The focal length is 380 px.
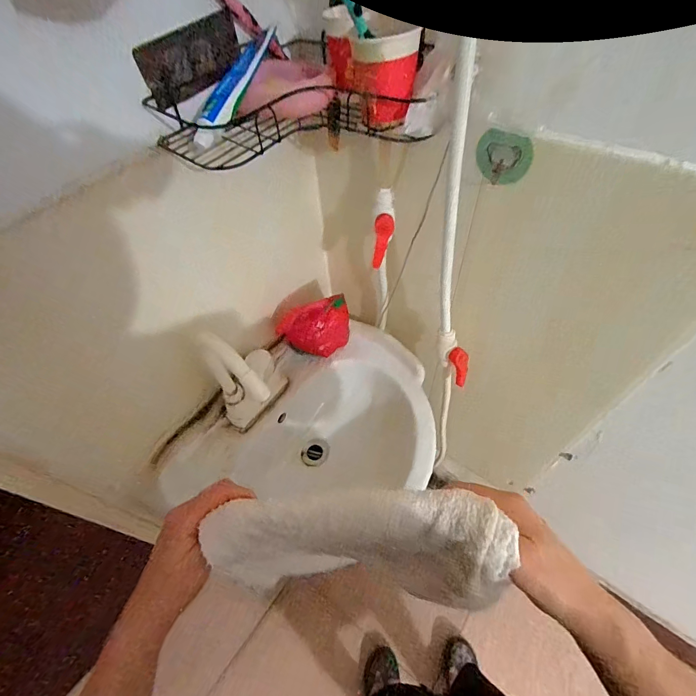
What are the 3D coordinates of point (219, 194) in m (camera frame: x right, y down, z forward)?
(-0.186, -0.222, 0.545)

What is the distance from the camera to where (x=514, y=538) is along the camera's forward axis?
0.27 meters

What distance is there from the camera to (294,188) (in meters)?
0.66

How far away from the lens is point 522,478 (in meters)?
0.94

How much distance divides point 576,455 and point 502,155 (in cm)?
60.4

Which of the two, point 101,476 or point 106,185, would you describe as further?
point 101,476

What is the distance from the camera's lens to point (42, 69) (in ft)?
1.02

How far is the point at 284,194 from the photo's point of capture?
64.5 centimetres

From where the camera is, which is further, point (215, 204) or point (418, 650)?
point (418, 650)

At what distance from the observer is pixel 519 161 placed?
0.45 meters

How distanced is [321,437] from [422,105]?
663mm

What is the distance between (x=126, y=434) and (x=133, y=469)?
68 millimetres

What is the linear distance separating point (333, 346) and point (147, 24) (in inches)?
21.43

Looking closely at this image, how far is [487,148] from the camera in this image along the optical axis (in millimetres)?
444

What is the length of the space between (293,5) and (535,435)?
3.059 ft

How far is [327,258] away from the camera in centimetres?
78.2

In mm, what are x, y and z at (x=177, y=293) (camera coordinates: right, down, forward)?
(-260, -83, 573)

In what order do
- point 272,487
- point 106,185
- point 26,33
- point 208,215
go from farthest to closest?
point 272,487, point 208,215, point 106,185, point 26,33

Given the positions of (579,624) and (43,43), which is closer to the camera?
(579,624)

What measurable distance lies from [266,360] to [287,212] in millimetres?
267

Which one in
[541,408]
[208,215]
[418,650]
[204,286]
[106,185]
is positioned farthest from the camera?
[418,650]

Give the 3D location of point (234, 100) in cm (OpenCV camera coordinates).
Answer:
(-12.2, -26.6, 40.6)

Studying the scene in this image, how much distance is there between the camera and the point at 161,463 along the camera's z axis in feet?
2.18
